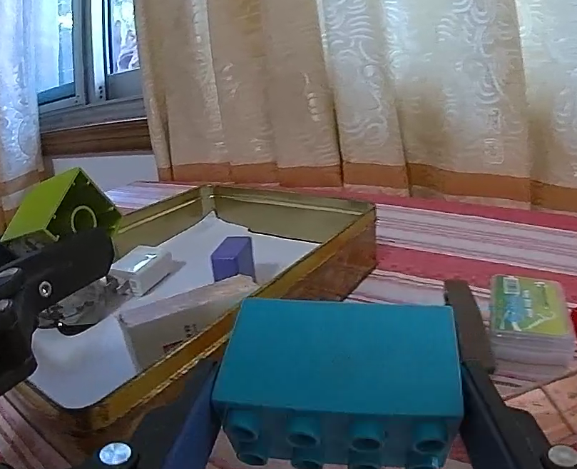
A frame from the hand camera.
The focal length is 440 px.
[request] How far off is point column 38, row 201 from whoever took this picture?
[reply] Approximately 15.7 cm.
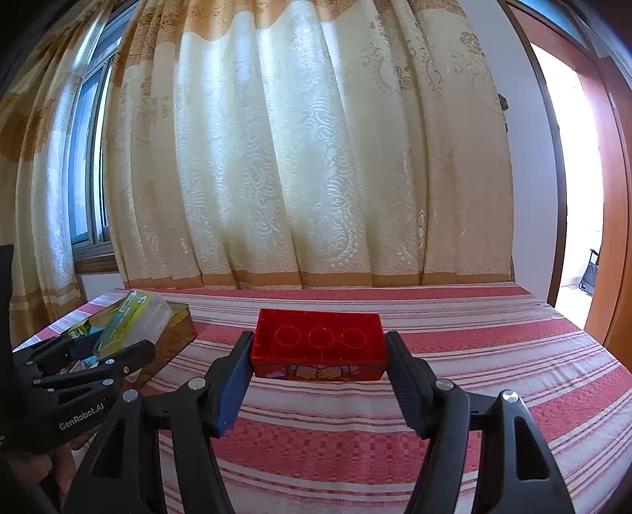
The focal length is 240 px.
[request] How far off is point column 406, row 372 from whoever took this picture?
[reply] Approximately 8.1 cm.
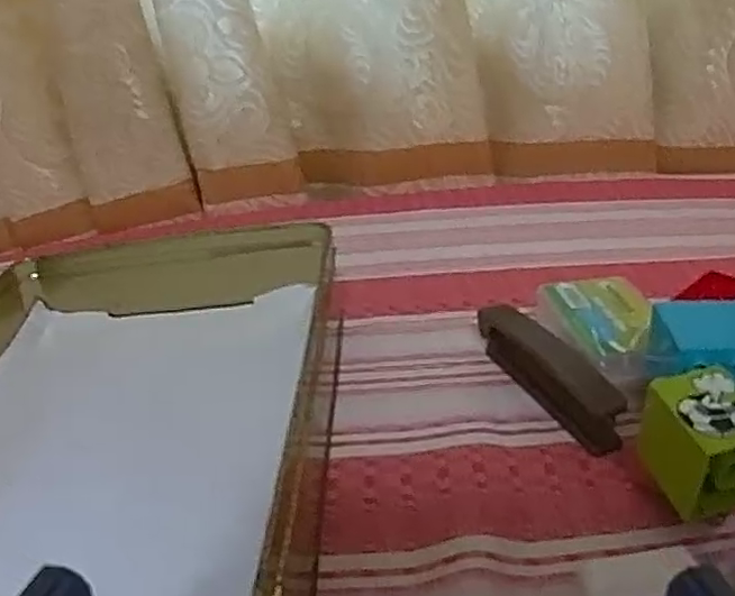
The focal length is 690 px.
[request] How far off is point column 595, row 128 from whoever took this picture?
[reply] Approximately 56.4 cm.
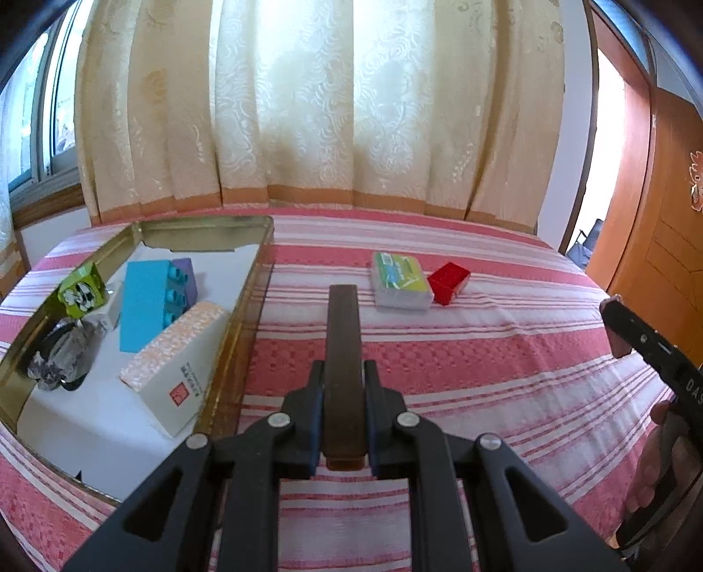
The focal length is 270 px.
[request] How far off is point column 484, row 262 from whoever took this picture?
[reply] Approximately 37.5 cm.
